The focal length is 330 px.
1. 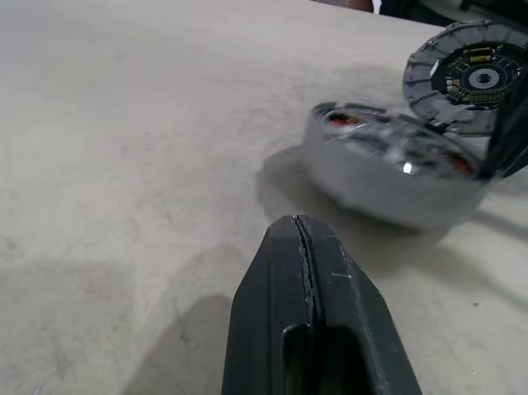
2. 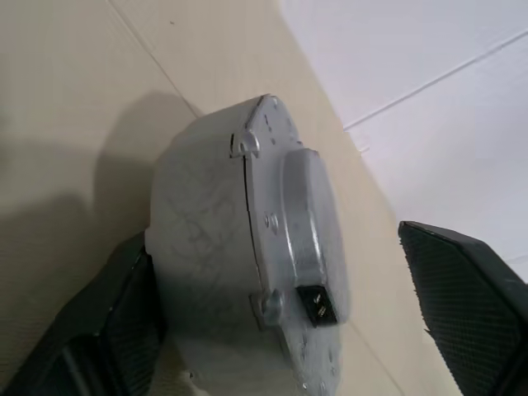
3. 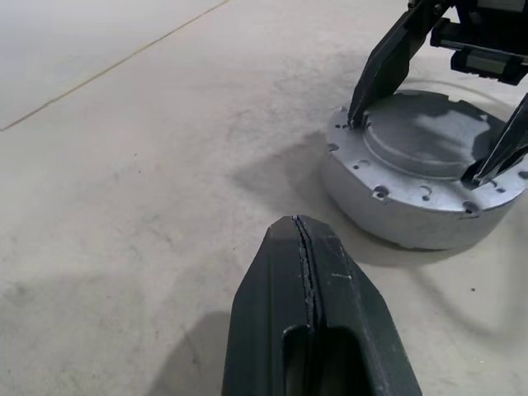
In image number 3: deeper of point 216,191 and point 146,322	Point 216,191
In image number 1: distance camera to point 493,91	18.0 centimeters
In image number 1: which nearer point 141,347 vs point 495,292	Point 141,347
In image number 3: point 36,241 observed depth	14.8 centimeters
